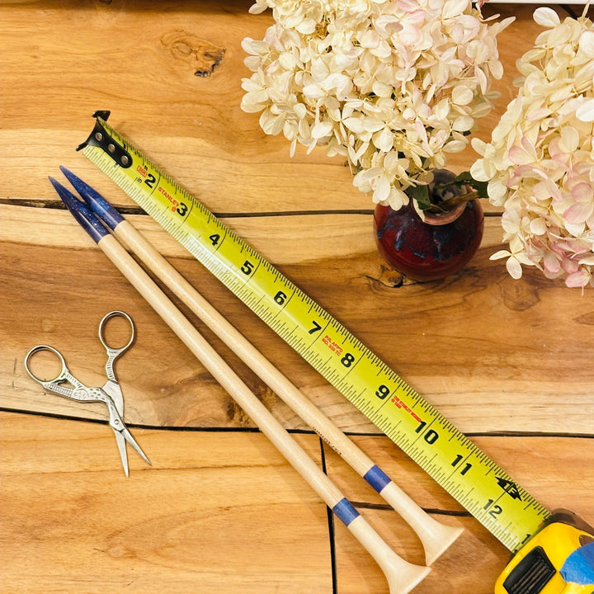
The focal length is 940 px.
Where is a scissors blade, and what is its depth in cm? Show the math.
Position in the image: (120, 408)
Endpoints: (110, 379), (126, 475)
Apparent size = sqrt((126 - 110)**2 + (475 - 379)**2) = 97 px
Physical size ~ 5.3 cm
Depth = focal length * physical size / apparent size = 940 * 5.3 / 97 = 51.4 cm
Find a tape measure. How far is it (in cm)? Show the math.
Position in the image: (322, 342)
Endpoints: (91, 134), (530, 534)
Apparent size = sqrt((530 - 91)**2 + (534 - 134)**2) = 594 px
Physical size ~ 32.6 cm
Depth = focal length * physical size / apparent size = 940 * 32.6 / 594 = 51.6 cm
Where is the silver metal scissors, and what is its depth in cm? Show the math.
Position in the image: (96, 393)
Endpoints: (48, 346), (147, 463)
Apparent size = sqrt((147 - 48)**2 + (463 - 346)**2) = 153 px
Physical size ~ 8.4 cm
Depth = focal length * physical size / apparent size = 940 * 8.4 / 153 = 51.6 cm
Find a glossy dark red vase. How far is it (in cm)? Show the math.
Position in the image: (428, 239)
Endpoints: (376, 242), (482, 236)
Apparent size = sqrt((482 - 376)**2 + (242 - 236)**2) = 106 px
Physical size ~ 5.5 cm
Depth = focal length * physical size / apparent size = 940 * 5.5 / 106 = 48.8 cm
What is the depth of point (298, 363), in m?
0.525
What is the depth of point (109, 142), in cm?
55.1
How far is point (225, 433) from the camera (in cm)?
51.5
